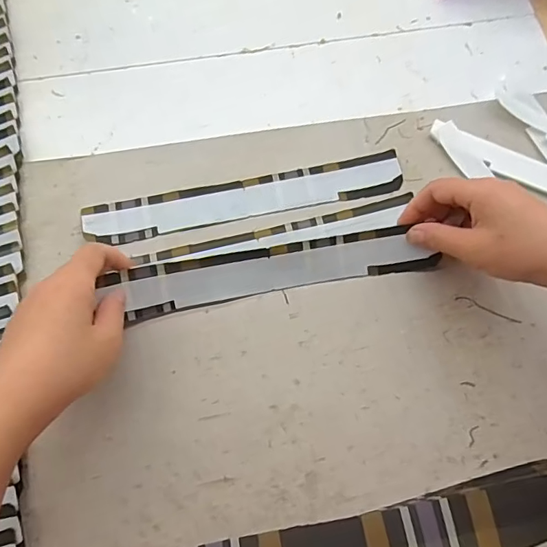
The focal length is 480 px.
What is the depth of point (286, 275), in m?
0.35
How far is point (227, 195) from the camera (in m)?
0.39
